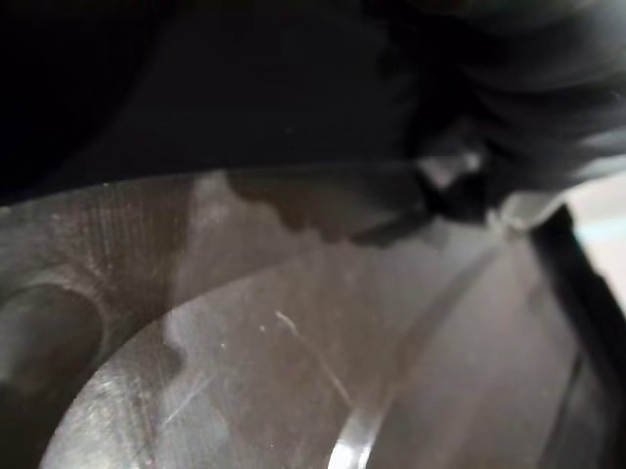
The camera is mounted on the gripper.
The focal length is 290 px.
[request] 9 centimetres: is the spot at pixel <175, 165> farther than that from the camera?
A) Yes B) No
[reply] B
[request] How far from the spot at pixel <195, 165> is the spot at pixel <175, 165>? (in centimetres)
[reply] 0.6 centimetres
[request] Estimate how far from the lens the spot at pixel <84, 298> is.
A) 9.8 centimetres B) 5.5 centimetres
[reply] B
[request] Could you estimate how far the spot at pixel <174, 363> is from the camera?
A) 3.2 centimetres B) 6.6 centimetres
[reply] B
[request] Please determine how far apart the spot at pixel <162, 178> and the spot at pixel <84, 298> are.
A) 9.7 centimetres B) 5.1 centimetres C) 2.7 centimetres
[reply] C
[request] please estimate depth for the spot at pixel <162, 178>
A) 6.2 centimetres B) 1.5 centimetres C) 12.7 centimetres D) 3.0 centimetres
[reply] A
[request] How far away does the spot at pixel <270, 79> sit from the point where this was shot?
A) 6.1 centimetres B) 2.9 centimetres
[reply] A
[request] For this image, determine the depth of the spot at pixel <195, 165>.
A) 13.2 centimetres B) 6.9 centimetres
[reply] B
